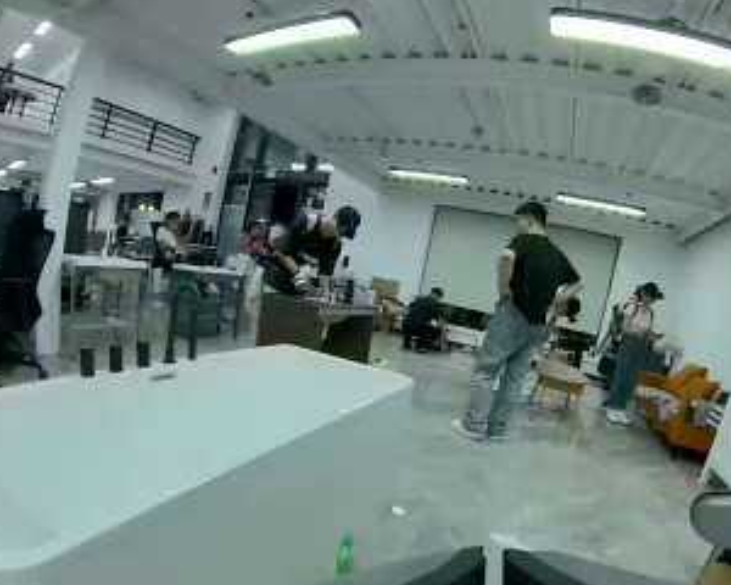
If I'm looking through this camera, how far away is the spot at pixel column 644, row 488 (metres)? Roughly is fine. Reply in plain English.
The camera sees the spot at pixel column 644, row 488 at a depth of 1.7 metres.
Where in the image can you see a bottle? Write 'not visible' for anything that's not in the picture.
column 344, row 552
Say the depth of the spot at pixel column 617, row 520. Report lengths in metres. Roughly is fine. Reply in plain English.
Relative to the camera, the spot at pixel column 617, row 520 sits at a depth of 1.3 metres.
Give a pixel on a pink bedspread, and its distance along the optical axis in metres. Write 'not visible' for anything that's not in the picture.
not visible
